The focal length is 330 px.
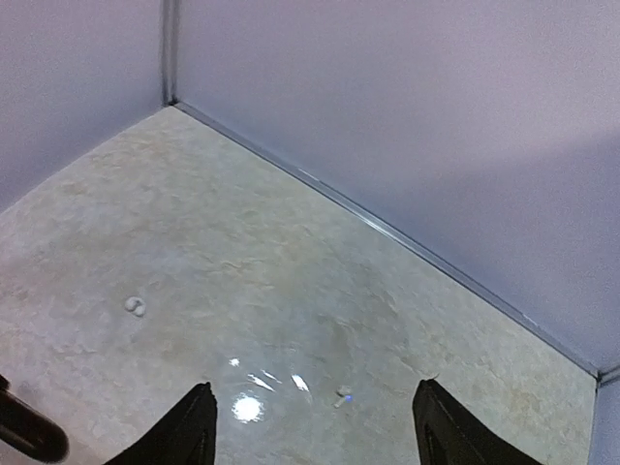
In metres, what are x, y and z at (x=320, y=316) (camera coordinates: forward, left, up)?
(0.441, -0.012, -0.116)

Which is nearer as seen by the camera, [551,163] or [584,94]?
[584,94]

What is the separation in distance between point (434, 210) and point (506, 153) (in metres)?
0.160

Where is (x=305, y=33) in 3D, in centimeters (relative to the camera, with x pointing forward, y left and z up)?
(44.7, 0.9, 30.4)

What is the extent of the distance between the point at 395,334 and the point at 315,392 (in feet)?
0.484

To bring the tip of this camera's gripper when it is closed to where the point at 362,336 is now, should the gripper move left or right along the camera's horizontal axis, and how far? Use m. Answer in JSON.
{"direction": "right", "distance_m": 0.069}

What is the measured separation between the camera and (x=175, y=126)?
2.009 ft

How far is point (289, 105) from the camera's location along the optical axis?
1.801 feet

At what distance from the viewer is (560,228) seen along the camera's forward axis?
0.411 meters

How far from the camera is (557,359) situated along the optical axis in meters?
0.480

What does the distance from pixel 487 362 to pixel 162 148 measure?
2.232 ft

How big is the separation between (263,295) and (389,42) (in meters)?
0.389

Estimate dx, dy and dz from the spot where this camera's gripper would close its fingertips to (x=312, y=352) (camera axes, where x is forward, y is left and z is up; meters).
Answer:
(0.313, 0.000, -0.103)

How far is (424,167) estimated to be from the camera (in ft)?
1.604

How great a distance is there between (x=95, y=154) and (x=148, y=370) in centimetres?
41.5

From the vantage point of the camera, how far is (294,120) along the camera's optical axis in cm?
56.3

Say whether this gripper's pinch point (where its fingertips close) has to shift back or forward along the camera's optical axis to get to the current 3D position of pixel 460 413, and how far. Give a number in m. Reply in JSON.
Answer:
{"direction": "back", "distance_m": 0.024}

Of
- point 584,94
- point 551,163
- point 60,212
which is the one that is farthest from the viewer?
point 60,212

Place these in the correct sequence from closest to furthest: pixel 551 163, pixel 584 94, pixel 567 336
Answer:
pixel 584 94
pixel 551 163
pixel 567 336

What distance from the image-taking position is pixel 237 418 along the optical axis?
13.05 inches

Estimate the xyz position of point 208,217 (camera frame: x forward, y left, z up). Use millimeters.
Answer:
(495, 159, 21)

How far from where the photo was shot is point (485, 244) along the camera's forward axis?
0.506 m

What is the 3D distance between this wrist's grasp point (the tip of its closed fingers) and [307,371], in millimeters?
319

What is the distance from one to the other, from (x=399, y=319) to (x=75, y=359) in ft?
1.473

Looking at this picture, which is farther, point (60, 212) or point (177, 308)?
point (60, 212)

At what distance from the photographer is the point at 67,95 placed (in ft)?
1.472
